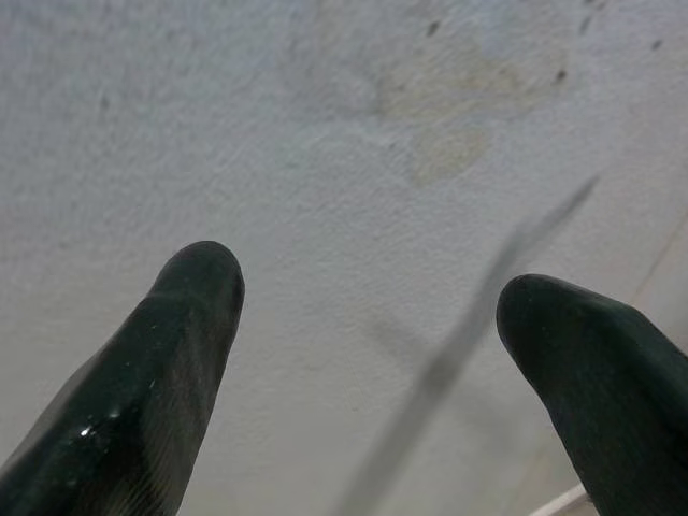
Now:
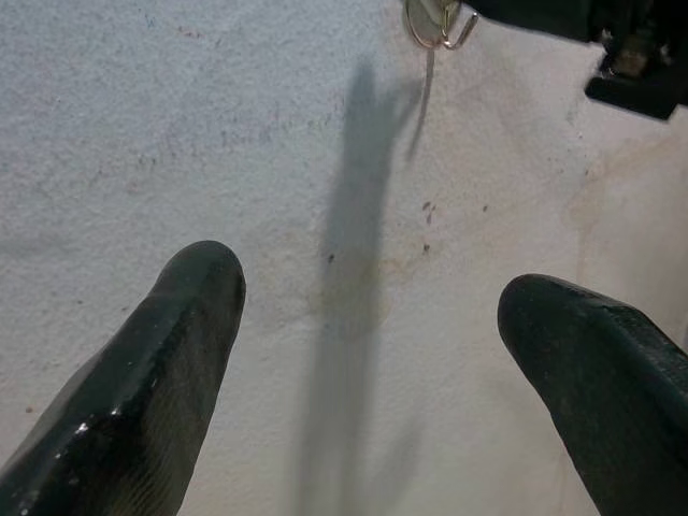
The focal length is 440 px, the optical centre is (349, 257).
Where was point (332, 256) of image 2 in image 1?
[436, 25]
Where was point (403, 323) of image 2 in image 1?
[488, 182]
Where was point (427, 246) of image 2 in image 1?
[563, 74]
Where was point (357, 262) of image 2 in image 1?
[466, 54]
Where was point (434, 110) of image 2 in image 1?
out of view
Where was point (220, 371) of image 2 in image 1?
on the gripper
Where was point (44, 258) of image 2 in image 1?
out of view
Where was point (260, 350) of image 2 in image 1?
[289, 147]
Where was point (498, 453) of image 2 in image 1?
hidden
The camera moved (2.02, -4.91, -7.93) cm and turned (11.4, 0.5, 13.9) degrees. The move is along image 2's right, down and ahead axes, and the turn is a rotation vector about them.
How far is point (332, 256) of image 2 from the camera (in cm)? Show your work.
Match in image 1: (436, 25)
Lens distortion: small
Without the rotation = (436, 25) rotated by (-11.4, -0.5, -13.9) degrees = (382, 115)
Shift in y = 115 − 256 = -141 px
Pixels from centre = 115 − 257 = -142 px
Depth = (focal length × move down − pixels from centre × move ahead) / shift = (440 × (-4.91) − (-142) × (-7.93)) / (-141) = (-2160.4 − 1126.06) / (-141) = -3286.46 / (-141) = 23.3 cm
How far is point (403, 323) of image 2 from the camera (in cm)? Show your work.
Match in image 1: (488, 182)
Lens distortion: small
Without the rotation = (488, 182) rotated by (-11.4, -0.5, -13.9) degrees = (470, 240)
Shift in y = 240 − 323 = -83 px
Pixels from centre = 240 − 257 = -17 px
Depth = (focal length × move down − pixels from centre × move ahead) / shift = (440 × (-4.91) − (-17) × (-7.93)) / (-83) = (-2160.4 − 134.81) / (-83) = -2295.21 / (-83) = 27.7 cm
